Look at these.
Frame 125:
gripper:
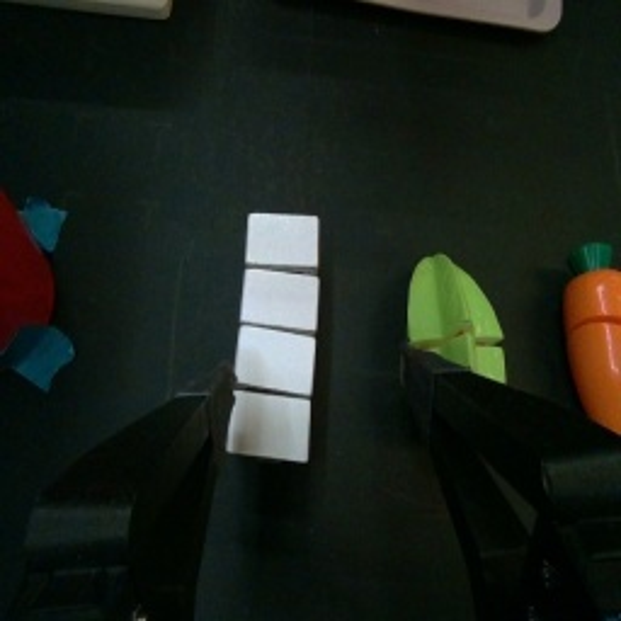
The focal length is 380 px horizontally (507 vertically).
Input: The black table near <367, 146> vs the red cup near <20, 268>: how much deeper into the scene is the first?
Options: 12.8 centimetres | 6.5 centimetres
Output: 6.5 centimetres
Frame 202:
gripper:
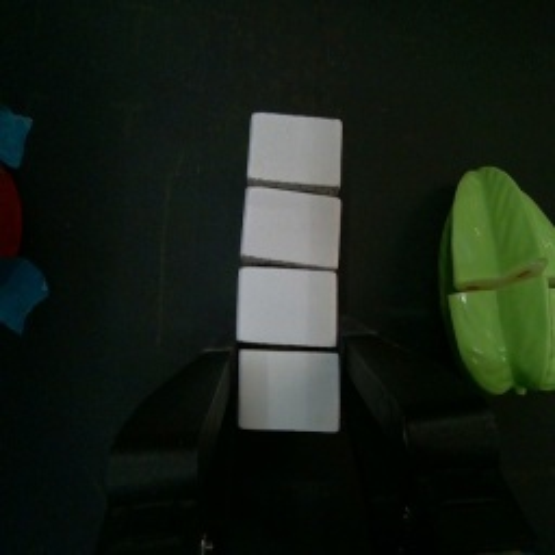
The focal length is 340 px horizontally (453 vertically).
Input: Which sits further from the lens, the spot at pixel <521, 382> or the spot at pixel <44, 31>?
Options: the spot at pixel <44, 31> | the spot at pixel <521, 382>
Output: the spot at pixel <44, 31>
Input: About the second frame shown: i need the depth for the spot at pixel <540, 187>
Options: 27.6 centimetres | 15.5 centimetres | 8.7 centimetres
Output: 15.5 centimetres
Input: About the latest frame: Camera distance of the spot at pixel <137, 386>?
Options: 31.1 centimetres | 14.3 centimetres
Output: 14.3 centimetres
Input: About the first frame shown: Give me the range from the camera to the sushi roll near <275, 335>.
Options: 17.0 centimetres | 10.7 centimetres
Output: 17.0 centimetres
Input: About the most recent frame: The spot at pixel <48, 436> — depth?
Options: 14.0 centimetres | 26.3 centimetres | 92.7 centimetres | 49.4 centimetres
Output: 14.0 centimetres
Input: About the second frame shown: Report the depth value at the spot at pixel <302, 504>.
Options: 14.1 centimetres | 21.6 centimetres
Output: 14.1 centimetres
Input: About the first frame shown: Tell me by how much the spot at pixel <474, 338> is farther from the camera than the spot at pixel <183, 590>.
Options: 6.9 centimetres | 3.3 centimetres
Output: 6.9 centimetres
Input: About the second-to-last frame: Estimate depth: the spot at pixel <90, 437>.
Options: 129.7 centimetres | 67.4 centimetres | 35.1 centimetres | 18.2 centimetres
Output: 18.2 centimetres
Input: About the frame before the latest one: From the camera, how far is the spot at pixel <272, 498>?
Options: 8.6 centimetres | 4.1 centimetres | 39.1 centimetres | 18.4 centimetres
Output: 18.4 centimetres
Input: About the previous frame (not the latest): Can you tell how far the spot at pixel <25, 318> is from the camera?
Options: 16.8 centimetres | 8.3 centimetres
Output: 16.8 centimetres
